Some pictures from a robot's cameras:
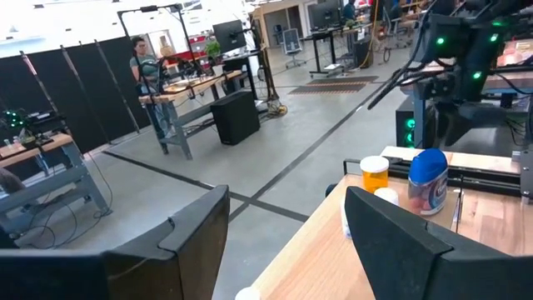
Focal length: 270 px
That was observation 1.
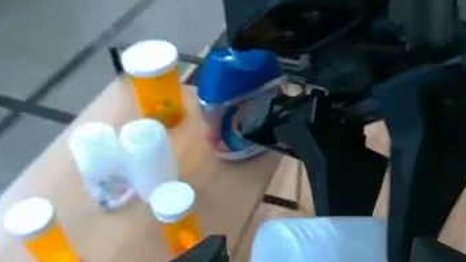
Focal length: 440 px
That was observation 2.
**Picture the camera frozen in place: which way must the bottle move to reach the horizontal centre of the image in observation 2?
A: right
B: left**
B: left

